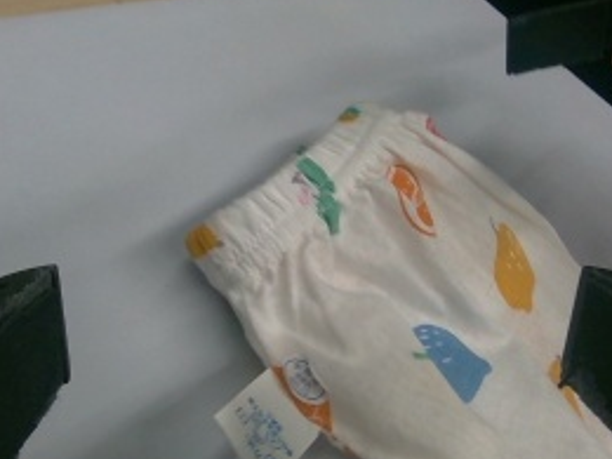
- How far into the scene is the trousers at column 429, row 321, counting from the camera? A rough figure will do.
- Estimated at 6 inches.
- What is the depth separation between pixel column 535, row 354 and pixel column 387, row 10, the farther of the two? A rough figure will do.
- Approximately 6 inches.
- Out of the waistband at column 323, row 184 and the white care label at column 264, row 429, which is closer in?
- The white care label, I think.
